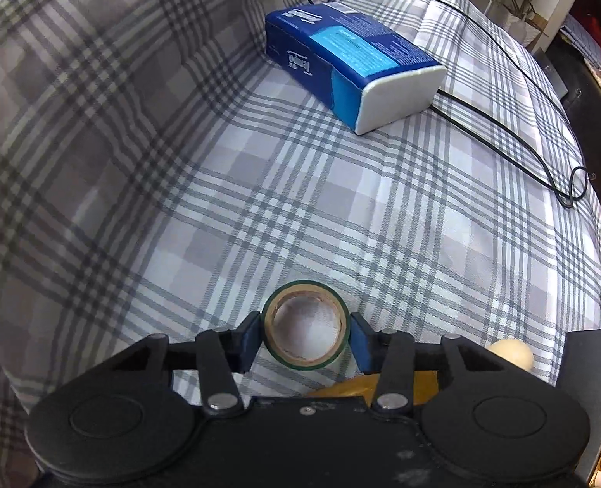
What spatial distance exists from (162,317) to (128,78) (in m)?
0.160

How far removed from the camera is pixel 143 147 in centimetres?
17.7

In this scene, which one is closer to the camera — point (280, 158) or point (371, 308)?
point (371, 308)

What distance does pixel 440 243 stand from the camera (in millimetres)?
196

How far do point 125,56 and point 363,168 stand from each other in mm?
194

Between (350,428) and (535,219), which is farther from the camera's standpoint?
(535,219)

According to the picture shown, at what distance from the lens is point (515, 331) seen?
16.8cm

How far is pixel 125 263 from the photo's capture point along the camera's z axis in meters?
0.178

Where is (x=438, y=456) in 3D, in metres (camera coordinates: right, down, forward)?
(0.026, 0.040, 0.039)

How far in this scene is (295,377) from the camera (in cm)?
16.3

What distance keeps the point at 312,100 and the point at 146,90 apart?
0.149 m

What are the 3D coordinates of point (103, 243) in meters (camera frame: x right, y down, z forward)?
(-0.132, -0.001, 0.162)

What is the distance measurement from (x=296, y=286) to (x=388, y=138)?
15.6 centimetres

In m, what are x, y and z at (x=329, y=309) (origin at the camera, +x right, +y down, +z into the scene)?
(0.018, 0.041, 0.178)

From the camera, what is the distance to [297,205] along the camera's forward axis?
205 millimetres

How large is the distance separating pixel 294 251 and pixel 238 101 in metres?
0.156

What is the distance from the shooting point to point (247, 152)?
222 mm

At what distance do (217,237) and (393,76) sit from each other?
174 mm

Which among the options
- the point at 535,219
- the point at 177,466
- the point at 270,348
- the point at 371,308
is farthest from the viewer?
the point at 535,219

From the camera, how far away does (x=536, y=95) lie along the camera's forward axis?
29.0 cm

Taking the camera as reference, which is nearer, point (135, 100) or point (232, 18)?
point (135, 100)

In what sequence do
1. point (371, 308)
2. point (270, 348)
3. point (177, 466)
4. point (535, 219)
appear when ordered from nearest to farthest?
point (177, 466), point (270, 348), point (371, 308), point (535, 219)

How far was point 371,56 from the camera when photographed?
18.8 centimetres
